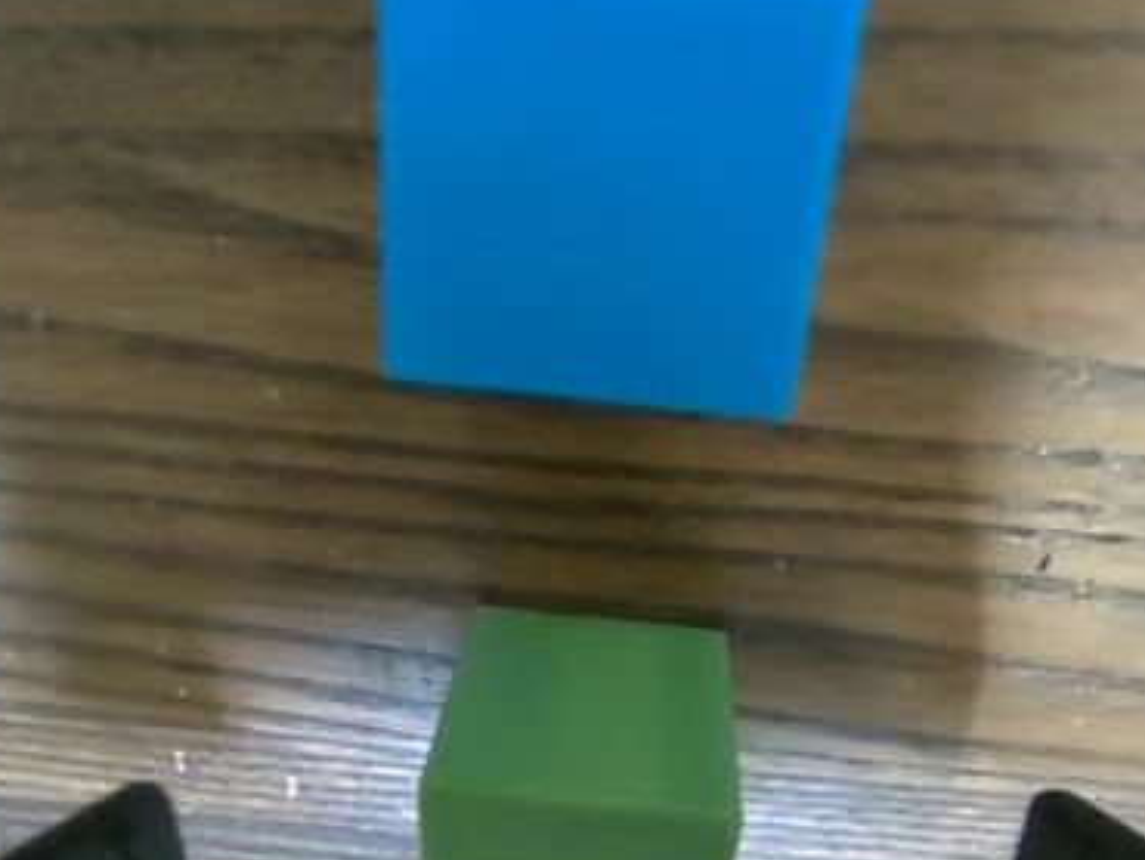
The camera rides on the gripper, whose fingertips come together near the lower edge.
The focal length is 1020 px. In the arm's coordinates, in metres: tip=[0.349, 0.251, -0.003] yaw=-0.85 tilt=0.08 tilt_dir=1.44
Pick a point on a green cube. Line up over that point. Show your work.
Green cube: pixel (574, 852)
Spot straight below the gripper: (598, 838)
Error right in the picture ~ -0.001 m
Error up in the picture ~ 0.011 m
Picture right, in the arm's axes = (cos(yaw), sin(yaw)) = (cos(-0.85), sin(-0.85)) = (0.660, -0.751)
Picture up, in the arm's axes = (-sin(yaw), cos(yaw)) = (0.751, 0.660)
Move = error right * picture right + error up * picture up = -0.001 * (0.660, -0.751) + 0.011 * (0.751, 0.660) = (0.008, 0.008) m
Target = tip + move = (0.349, 0.251) + (0.008, 0.008) = (0.357, 0.259) m
Distance to move = sqrt(0.008**2 + 0.008**2) = 0.011 m
Lined up to begin with (within 0.02 m)? 0.011 < 0.02, so yes
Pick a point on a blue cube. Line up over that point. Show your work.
Blue cube: pixel (617, 165)
Spot straight below the gripper: (598, 838)
Error right in the picture ~ 0.001 m
Error up in the picture ~ 0.063 m
Picture right, in the arm's axes = (cos(yaw), sin(yaw)) = (cos(-0.85), sin(-0.85)) = (0.660, -0.751)
Picture up, in the arm's axes = (-sin(yaw), cos(yaw)) = (0.751, 0.660)
Move = error right * picture right + error up * picture up = 0.001 * (0.660, -0.751) + 0.063 * (0.751, 0.660) = (0.048, 0.041) m
Target = tip + move = (0.349, 0.251) + (0.048, 0.041) = (0.397, 0.292) m
Distance to move = sqrt(0.048**2 + 0.041**2) = 0.063 m
Lined up to begin with (within 0.02 m)? 0.063 >= 0.02, so no
